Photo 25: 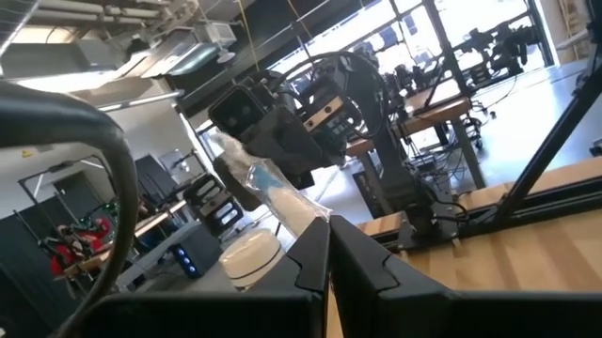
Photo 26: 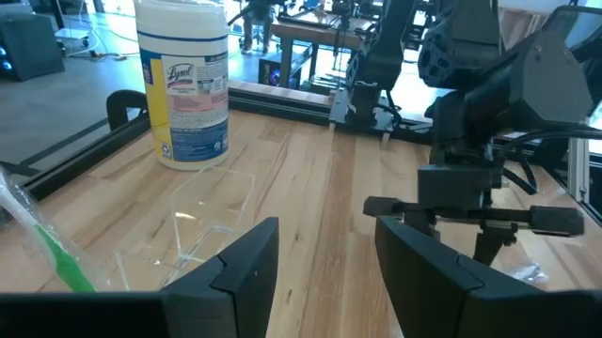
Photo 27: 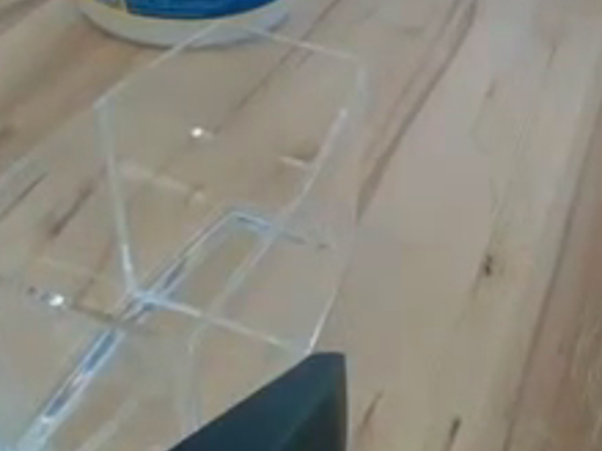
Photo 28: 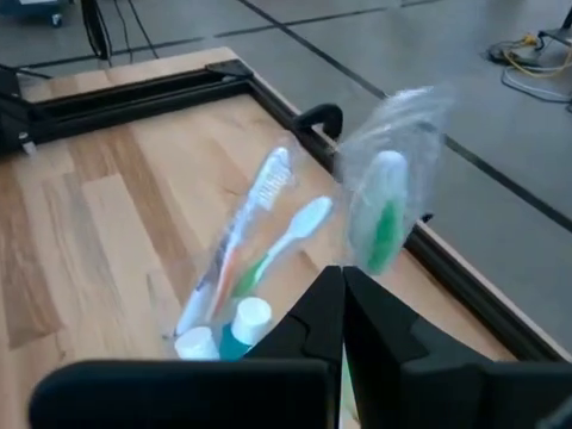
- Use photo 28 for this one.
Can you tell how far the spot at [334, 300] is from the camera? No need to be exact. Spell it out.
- eight centimetres
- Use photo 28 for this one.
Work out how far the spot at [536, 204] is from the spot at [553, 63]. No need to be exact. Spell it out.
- one hundred ninety centimetres
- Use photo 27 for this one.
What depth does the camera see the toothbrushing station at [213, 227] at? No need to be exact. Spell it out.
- thirty-four centimetres
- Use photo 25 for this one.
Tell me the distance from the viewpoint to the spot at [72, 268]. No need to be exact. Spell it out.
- three hundred twenty-eight centimetres
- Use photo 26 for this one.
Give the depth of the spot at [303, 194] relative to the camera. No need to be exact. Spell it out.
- forty-three centimetres
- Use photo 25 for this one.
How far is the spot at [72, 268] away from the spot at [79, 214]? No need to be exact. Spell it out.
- ninety-nine centimetres
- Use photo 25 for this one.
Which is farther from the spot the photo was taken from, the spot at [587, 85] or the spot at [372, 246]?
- the spot at [587, 85]
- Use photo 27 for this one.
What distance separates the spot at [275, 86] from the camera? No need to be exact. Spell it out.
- forty-two centimetres
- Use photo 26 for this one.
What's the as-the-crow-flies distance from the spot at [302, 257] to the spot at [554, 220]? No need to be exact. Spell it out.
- twenty-three centimetres
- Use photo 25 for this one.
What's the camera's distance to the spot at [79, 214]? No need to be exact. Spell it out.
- four hundred two centimetres
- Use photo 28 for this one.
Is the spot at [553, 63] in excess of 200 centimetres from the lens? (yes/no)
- yes
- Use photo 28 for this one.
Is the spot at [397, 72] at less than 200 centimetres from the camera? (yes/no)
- no
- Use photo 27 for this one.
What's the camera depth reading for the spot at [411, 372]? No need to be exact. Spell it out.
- twenty-nine centimetres
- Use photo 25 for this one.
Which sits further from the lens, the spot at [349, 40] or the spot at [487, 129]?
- the spot at [349, 40]
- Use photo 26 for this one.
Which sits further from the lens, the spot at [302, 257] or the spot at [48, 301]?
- the spot at [302, 257]
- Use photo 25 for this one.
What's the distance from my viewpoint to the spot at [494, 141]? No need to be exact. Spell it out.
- three hundred one centimetres
